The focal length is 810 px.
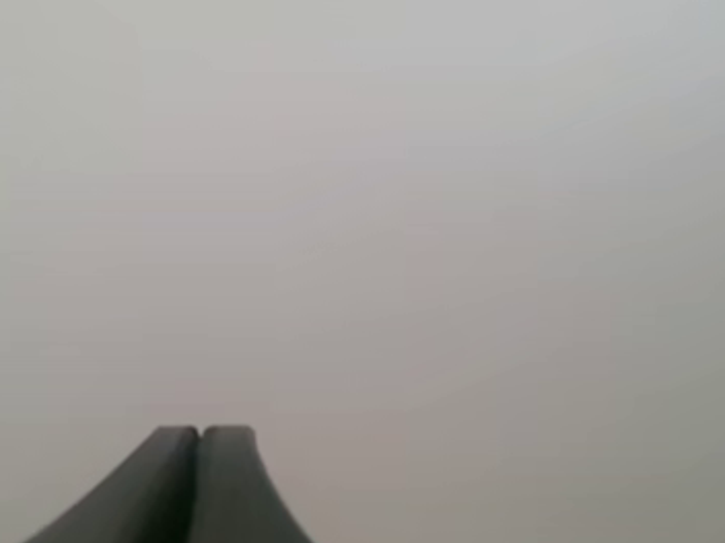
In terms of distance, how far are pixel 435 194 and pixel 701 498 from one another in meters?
0.26

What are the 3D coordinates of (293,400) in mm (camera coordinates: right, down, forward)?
(-48, 88, 545)

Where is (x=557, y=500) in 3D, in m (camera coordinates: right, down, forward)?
(0.127, 0.151, 0.540)

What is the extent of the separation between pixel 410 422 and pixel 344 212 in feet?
0.48

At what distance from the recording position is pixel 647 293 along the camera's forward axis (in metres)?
0.54

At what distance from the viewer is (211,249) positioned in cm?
54.4

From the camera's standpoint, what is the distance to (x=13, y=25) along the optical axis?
1.793ft

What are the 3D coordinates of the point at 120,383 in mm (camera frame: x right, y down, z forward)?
(-170, 79, 548)

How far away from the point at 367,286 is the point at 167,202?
0.488 ft

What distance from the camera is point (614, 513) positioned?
53.9cm

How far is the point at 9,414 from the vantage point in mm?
551

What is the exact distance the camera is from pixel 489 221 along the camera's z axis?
53.9 cm

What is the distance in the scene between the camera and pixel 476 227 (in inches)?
21.22

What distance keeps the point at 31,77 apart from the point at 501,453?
41.5 centimetres

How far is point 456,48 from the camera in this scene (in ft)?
1.76

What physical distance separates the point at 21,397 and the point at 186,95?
24.4cm

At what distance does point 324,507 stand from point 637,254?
266mm

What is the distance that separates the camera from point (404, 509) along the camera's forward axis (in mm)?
543
